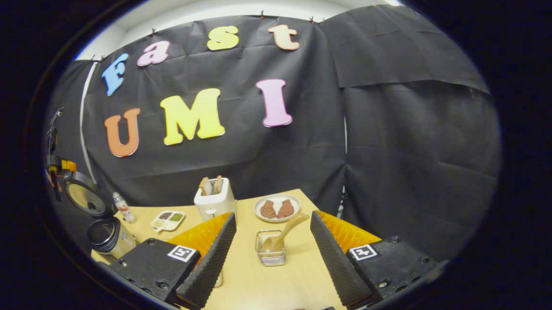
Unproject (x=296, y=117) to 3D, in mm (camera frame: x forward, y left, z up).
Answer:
(877, -121, 250)

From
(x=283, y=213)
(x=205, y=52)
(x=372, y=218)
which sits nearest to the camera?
(x=283, y=213)

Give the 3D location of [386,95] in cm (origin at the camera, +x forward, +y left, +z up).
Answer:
(62.8, -61.4, 36.8)

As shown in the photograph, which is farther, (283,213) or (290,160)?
(290,160)

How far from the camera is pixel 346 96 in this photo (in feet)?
2.901

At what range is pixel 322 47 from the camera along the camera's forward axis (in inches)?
32.35

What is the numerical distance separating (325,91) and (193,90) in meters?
0.806

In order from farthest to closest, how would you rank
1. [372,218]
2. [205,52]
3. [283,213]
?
[372,218] → [205,52] → [283,213]

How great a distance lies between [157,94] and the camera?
0.638m

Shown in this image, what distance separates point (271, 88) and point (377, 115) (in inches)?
25.17

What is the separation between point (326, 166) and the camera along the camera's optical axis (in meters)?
0.969

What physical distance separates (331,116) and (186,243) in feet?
3.295

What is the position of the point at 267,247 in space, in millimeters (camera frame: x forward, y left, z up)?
(331, 20, -272)

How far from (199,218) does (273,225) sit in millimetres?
341

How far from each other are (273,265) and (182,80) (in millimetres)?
1061

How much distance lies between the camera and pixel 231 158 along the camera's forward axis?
0.818 m

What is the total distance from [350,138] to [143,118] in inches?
51.75

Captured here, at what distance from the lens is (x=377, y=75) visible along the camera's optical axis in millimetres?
630

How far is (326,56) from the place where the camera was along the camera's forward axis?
83.8 cm

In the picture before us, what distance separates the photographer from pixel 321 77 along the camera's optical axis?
0.862 meters

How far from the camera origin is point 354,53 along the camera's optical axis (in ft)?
2.300

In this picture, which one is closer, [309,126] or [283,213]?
[283,213]
